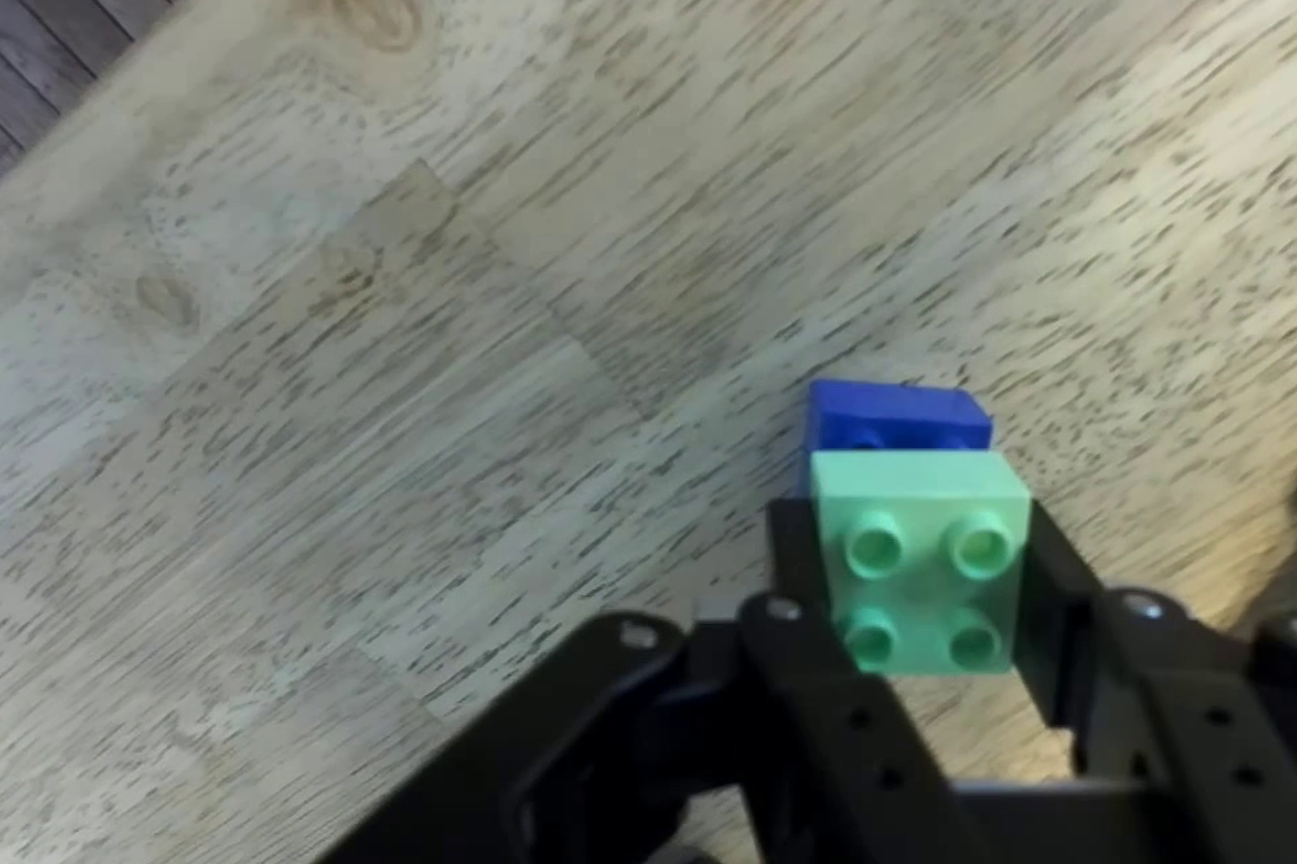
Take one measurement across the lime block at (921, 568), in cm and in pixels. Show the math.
True span ≈ 3.5 cm
Edge pixels: (921, 451), (921, 672)
Apparent span = 672 - 451 = 221 px
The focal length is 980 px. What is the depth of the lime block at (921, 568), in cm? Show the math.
Distance = focal length · true span / apparent span = 980 · 3.5 / 221 = 15.5 cm
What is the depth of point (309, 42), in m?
0.16
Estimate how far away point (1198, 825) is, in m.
0.08
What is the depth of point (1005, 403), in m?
0.19
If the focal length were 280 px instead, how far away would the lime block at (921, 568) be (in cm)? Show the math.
Distance = focal length · true span / apparent span = 280 · 3.5 / 221 = 4.4 cm
